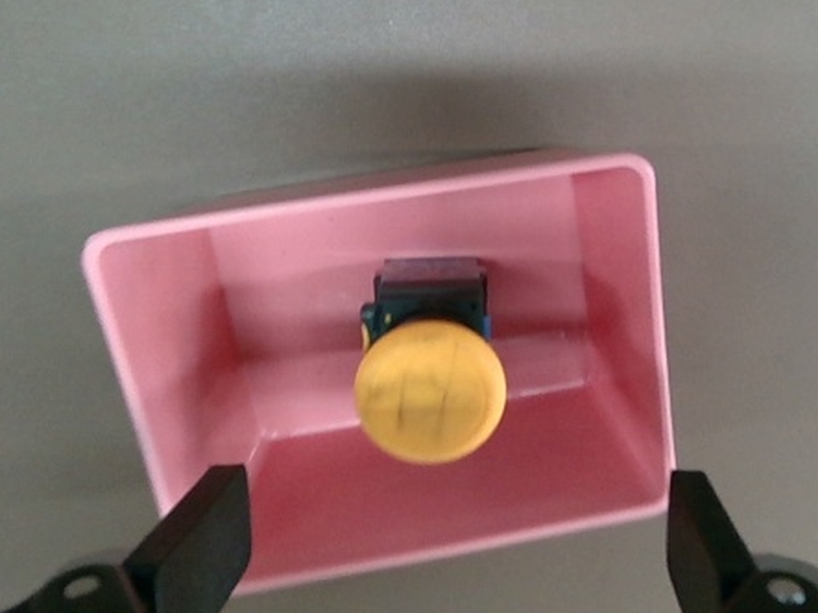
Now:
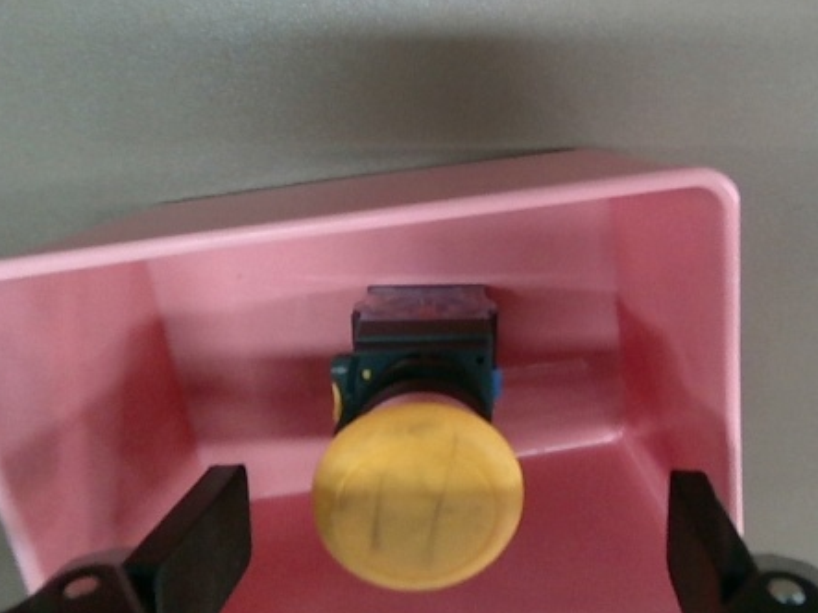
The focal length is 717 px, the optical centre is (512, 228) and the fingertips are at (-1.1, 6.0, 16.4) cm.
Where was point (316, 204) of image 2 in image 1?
[343, 186]
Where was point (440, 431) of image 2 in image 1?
[445, 339]
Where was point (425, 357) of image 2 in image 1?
[432, 303]
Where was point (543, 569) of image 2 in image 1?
[530, 470]
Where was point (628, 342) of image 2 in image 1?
[591, 302]
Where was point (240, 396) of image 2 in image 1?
[285, 353]
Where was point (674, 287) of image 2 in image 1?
[618, 249]
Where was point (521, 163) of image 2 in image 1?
[501, 157]
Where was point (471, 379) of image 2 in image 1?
[468, 319]
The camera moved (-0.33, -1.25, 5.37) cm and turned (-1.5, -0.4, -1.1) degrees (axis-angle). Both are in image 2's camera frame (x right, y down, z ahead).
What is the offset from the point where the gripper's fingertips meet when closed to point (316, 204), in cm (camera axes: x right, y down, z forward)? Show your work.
Same point in image 1: (343, 186)
Lens distortion: small
With the camera's turn undone = (343, 186) rotated by (1.5, 0.4, 1.1) degrees = (349, 164)
Disparity in y = 164 - 204 = -40 px
Pixels from centre = 164 - 228 = -64 px
Depth = (focal length * move down - pixels from centre * move ahead) / disparity = (717 * (-1.25) - (-64) * 5.37) / (-40) = (-896.25 - (-343.68)) / (-40) = -552.57 / (-40) = 13.8 cm
Right of the camera = (x - centre x) * depth / focal length = (316 - 512) * 13.8 / 717 = -3.8 cm
Down from the camera = (y - centre y) * depth / focal length = (204 - 228) * 13.8 / 717 = -0.5 cm
Offset = (right, down, depth) - fingertips = (-3.8, -0.5, 13.8) - (-1.1, 6.0, 16.4) = (-2.7, -6.5, -2.6) cm
Between the fingers? no
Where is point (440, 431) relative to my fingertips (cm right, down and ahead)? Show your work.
Same point in image 1: (445, 339)
Lens distortion: small
With the camera's turn undone = (445, 339) rotated by (1.5, 0.4, 1.1) degrees = (448, 319)
Disparity in y = 319 - 431 = -112 px
Pixels from centre = 319 - 228 = 91 px
Depth = (focal length * move down - pixels from centre * move ahead) / disparity = (717 * (-1.25) - 91 * 5.37) / (-112) = (-896.25 - 488.67) / (-112) = -1384.92 / (-112) = 12.4 cm
Right of the camera = (x - centre x) * depth / focal length = (440 - 512) * 12.4 / 717 = -1.2 cm
Down from the camera = (y - centre y) * depth / focal length = (431 - 228) * 12.4 / 717 = 3.5 cm
Offset = (right, down, depth) - fingertips = (-1.2, 3.5, 12.4) - (-1.1, 6.0, 16.4) = (-0.1, -2.5, -4.0) cm
Between the fingers? no
